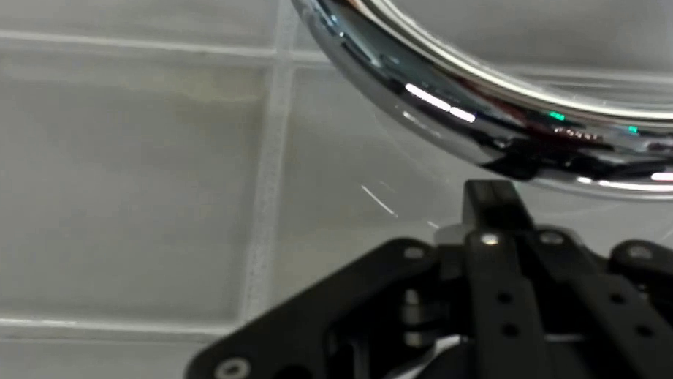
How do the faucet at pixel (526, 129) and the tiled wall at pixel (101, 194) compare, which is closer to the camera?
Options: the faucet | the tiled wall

the faucet

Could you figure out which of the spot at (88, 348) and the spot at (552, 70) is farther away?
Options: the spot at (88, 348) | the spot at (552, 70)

the spot at (552, 70)

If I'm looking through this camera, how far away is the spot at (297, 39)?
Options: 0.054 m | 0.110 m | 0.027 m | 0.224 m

0.224 m

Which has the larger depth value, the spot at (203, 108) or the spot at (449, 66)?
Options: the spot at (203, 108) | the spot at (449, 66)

the spot at (203, 108)

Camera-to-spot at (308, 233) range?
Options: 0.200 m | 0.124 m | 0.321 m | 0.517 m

0.200 m

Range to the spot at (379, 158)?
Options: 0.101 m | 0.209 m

0.209 m

